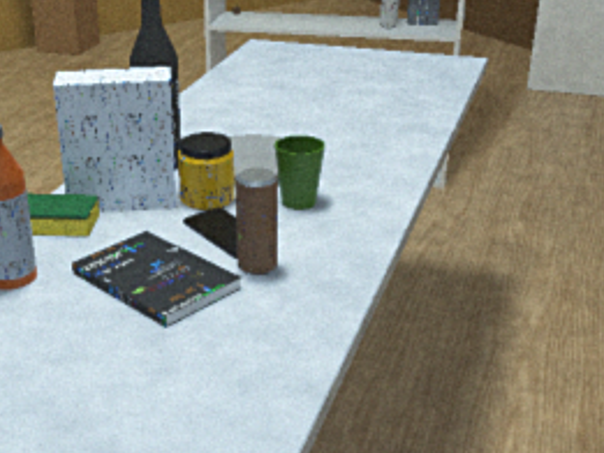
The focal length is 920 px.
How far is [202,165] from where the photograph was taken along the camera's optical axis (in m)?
1.34

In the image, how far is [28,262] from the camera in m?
1.16

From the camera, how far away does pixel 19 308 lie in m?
1.12

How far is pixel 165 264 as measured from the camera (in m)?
1.19

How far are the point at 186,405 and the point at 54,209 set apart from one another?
0.46 meters

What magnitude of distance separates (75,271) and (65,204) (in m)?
0.15

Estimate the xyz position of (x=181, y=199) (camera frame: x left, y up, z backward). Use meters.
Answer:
(0.182, 0.041, -1.388)

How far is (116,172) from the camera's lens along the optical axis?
1342 mm

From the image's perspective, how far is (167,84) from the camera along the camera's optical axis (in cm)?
129.4

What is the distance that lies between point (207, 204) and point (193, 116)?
1.369 ft

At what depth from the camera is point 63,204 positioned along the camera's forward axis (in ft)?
4.29

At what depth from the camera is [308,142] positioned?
1397 mm

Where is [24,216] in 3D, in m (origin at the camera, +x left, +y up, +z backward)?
(0.350, 0.014, -1.134)
